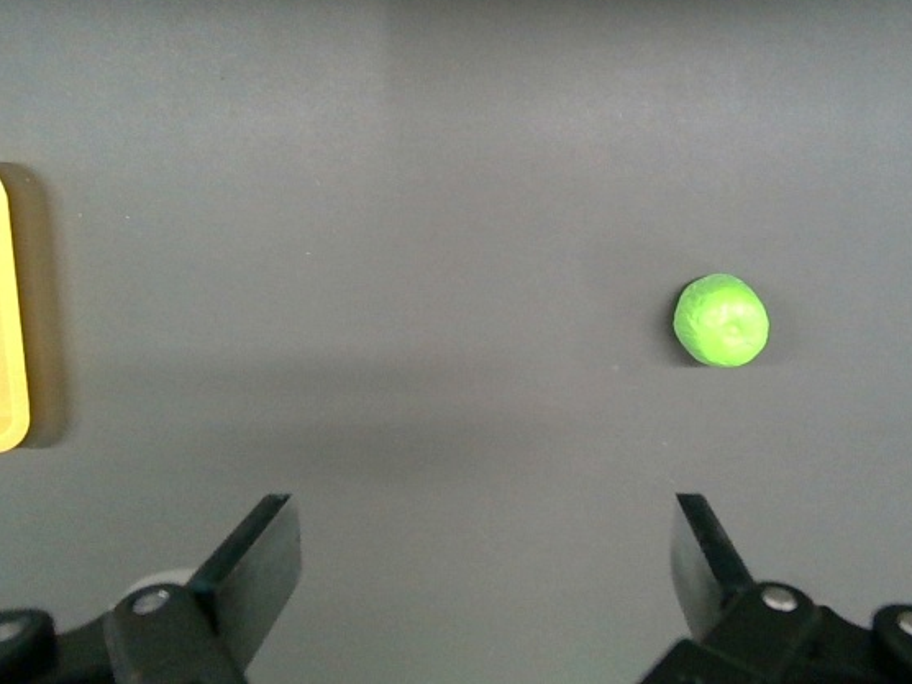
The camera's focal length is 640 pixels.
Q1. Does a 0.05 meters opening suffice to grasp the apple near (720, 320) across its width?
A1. No

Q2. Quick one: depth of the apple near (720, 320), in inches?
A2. 19 inches

